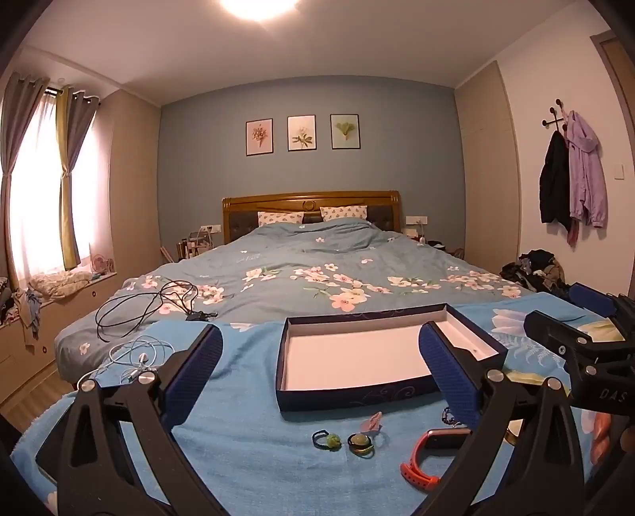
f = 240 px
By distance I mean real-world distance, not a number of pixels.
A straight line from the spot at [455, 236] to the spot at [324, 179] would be 159.7 centimetres long.
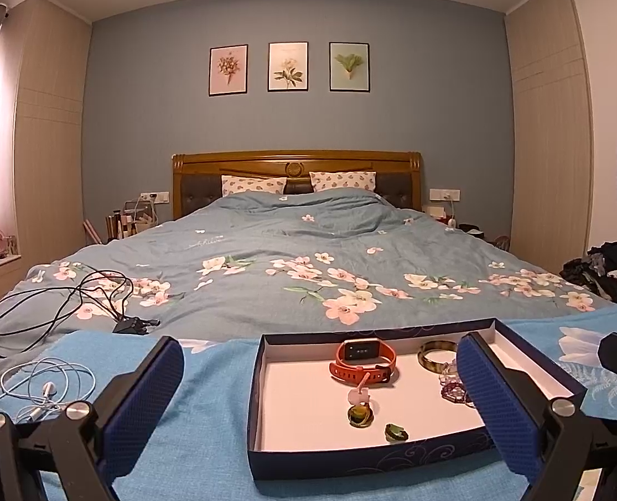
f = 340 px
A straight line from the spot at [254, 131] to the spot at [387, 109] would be 97.7 centimetres long.
